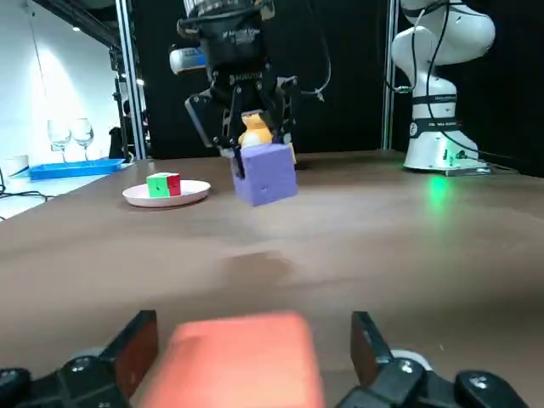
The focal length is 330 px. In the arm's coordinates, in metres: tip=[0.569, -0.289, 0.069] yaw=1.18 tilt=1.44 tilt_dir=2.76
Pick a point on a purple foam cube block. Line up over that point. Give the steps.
Purple foam cube block: at (265, 174)
Where the gripper would land: (257, 330)
Error right in the picture ≈ -0.002 m
Error up in the picture ≈ 0.201 m
Picture right, in the arm's axes = (cos(yaw), sin(yaw)) = (cos(1.18), sin(1.18)) = (0.381, 0.925)
Picture up, in the arm's axes = (-sin(yaw), cos(yaw)) = (-0.925, 0.381)
Move = error right × picture right + error up × picture up = -0.002 × (0.381, 0.925) + 0.201 × (-0.925, 0.381) = (-0.187, 0.075) m
New position = tip + move = (0.569, -0.289) + (-0.187, 0.075) = (0.382, -0.214) m
Distance to move = √((-0.187)² + 0.075²) = 0.201 m
Lined up to begin with (within 0.02 m)? 0.201 ≥ 0.02, so no
